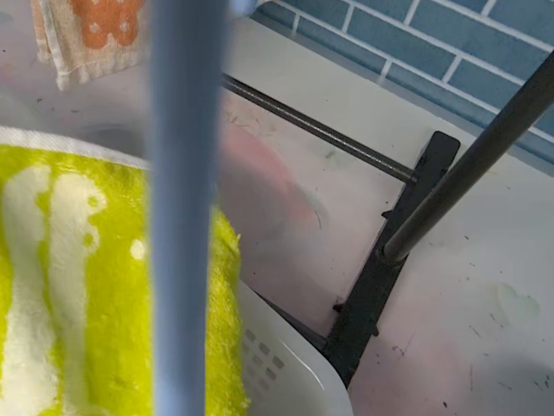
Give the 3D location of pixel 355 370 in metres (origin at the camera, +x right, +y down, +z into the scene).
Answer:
(0.053, 0.109, 0.364)

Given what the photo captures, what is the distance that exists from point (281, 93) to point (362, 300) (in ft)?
0.77

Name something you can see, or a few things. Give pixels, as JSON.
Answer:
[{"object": "pale blue wire hanger", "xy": [183, 184]}]

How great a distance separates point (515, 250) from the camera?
0.47 metres

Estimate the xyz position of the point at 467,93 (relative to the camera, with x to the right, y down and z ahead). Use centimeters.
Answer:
(19.8, -11.8, 55.2)

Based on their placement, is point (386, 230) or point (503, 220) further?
point (503, 220)

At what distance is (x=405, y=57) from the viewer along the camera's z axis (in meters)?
0.56

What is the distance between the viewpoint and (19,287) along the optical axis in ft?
0.64

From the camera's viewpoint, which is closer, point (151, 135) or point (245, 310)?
point (151, 135)

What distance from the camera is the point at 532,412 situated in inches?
15.64

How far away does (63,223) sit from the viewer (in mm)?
205

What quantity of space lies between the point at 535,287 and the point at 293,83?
0.29 meters

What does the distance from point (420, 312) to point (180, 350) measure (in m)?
0.38

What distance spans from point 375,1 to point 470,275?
0.28 m

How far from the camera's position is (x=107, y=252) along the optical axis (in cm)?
21.0

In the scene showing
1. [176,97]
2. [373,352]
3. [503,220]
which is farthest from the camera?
[503,220]

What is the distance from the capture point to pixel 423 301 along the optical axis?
0.43 meters

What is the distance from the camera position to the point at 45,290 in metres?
0.20
